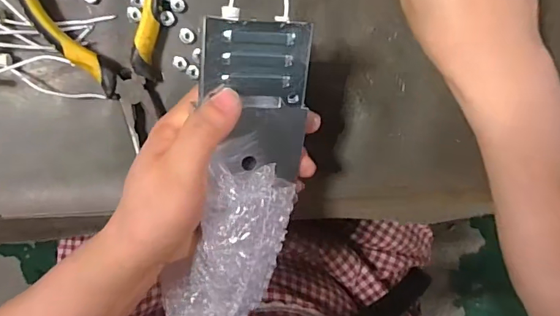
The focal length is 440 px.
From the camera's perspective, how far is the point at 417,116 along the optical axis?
31.9 cm

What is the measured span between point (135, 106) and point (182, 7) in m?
0.073

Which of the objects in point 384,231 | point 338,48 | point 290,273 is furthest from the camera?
point 384,231

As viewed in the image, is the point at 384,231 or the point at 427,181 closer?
the point at 427,181

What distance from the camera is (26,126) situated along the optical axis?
28.5cm

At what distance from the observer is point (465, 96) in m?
0.256

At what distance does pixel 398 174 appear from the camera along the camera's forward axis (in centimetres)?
32.5

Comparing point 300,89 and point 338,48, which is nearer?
point 300,89

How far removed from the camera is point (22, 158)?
0.938 ft

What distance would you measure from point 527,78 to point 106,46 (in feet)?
0.828

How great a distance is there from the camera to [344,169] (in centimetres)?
32.0

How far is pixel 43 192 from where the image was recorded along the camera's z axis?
28.8 centimetres

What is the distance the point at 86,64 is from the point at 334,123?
0.557ft

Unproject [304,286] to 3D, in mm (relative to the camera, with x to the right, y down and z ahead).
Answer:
(21, 116, 394)

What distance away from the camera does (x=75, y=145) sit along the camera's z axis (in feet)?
0.958

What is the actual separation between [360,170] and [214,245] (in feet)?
0.406

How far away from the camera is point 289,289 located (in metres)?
0.379

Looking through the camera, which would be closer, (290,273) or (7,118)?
(7,118)

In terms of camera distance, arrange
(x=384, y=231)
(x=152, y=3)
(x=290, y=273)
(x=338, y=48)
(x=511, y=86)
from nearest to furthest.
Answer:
1. (x=511, y=86)
2. (x=152, y=3)
3. (x=338, y=48)
4. (x=290, y=273)
5. (x=384, y=231)

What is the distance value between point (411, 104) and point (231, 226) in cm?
15.6

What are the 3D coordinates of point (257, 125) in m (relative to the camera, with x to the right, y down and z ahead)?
(-0.014, -0.020, 0.269)

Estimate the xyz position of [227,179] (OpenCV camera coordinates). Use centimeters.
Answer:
(-2.9, 1.2, 23.5)
